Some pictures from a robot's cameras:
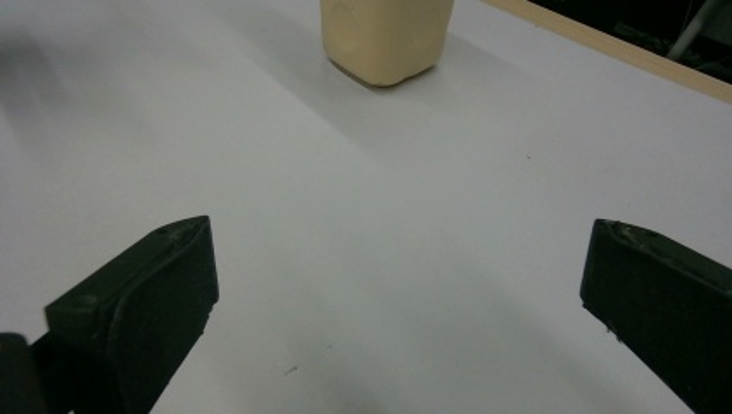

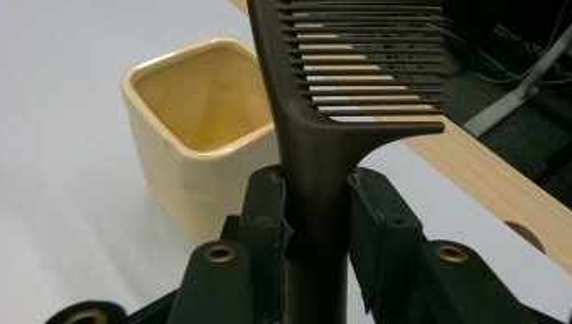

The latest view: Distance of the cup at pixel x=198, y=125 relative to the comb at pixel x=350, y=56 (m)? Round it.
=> ~0.21 metres.
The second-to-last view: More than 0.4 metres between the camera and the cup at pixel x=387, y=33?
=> No.
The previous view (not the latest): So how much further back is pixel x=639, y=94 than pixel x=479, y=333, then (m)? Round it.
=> ~0.13 metres.
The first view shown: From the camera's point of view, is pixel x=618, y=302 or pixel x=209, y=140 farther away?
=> Pixel x=209, y=140.
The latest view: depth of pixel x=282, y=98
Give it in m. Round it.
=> ~0.08 metres.
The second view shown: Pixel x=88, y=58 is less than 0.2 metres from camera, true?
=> No.
